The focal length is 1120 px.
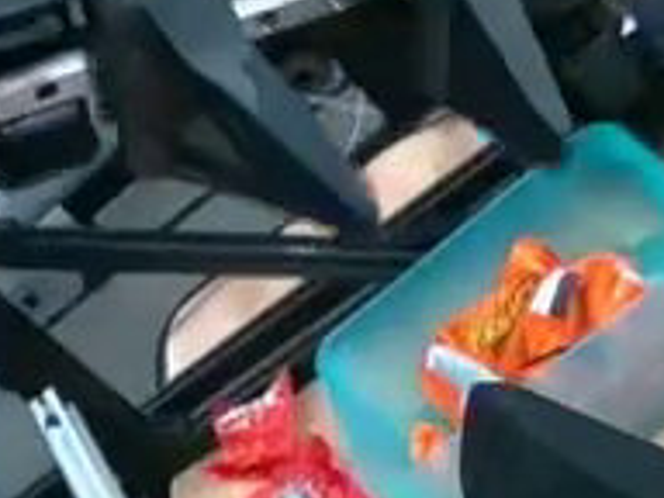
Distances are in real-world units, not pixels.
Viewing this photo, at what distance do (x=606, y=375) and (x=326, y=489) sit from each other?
18.2 centimetres

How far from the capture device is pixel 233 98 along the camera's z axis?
10.06 inches

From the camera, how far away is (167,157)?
11.13 inches

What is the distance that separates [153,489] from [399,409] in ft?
0.696

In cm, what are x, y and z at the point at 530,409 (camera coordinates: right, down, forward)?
(1.6, 1.4, 10.4)

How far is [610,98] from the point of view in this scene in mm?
631

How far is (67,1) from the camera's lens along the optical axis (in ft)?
0.870

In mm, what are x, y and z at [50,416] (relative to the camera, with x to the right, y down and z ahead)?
(-176, 105, 685)

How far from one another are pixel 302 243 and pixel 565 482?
578mm

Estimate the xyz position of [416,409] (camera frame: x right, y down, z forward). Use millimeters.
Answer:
(40, 83, 603)

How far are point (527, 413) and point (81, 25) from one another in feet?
0.642

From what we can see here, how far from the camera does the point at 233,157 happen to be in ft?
0.874

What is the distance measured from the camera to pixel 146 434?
72.0 cm

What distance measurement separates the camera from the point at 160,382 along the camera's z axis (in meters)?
0.834

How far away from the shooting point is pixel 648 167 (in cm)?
55.5

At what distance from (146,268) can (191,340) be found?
0.625 feet

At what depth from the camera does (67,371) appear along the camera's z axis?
2.252ft
